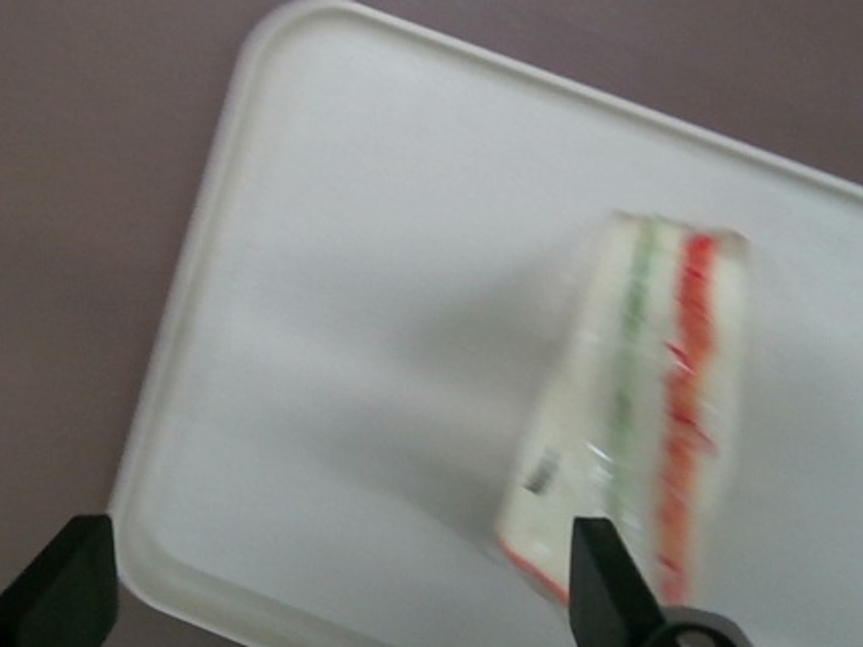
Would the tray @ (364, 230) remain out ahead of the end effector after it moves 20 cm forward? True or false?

False.

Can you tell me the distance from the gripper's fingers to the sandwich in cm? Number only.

17.2

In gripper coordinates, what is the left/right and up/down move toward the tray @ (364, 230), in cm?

left 0.4 / up 4.8

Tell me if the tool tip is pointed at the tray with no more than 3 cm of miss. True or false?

False.

